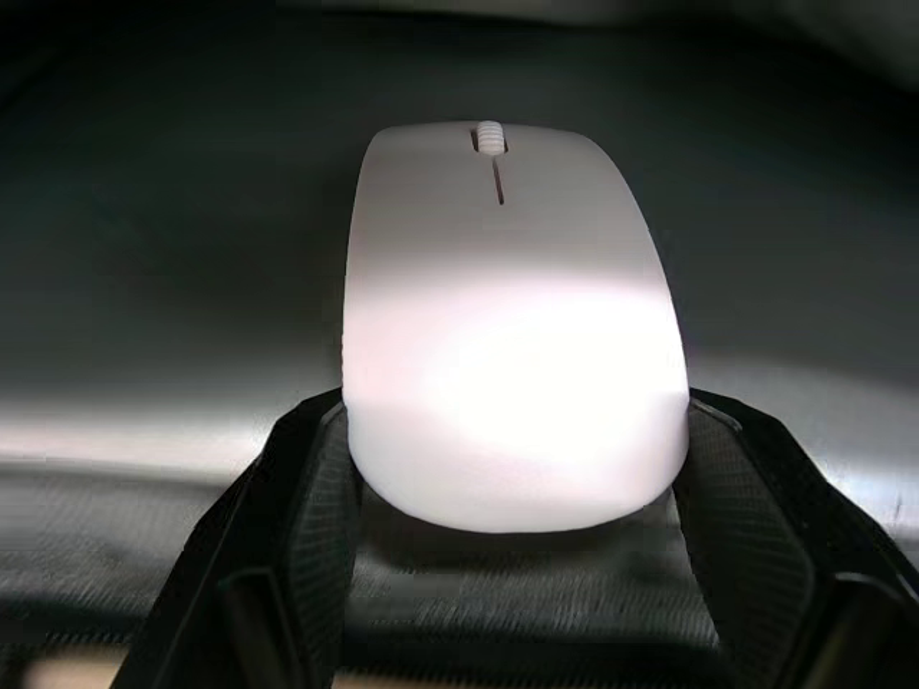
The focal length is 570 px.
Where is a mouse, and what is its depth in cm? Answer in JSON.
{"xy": [514, 388], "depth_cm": 8.4}
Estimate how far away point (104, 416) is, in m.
0.103
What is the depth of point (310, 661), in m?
0.066
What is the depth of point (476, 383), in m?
0.084
